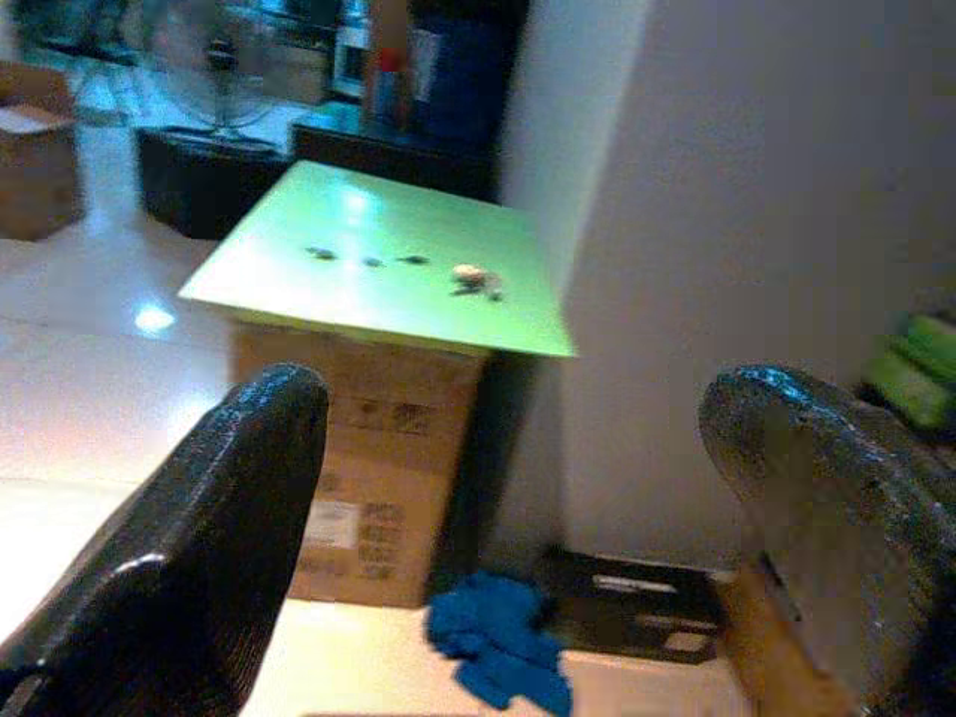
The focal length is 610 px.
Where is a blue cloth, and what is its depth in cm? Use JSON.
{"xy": [499, 659], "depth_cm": 93.5}
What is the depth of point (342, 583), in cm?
94.2
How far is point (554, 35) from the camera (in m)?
1.147
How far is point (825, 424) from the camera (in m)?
0.074
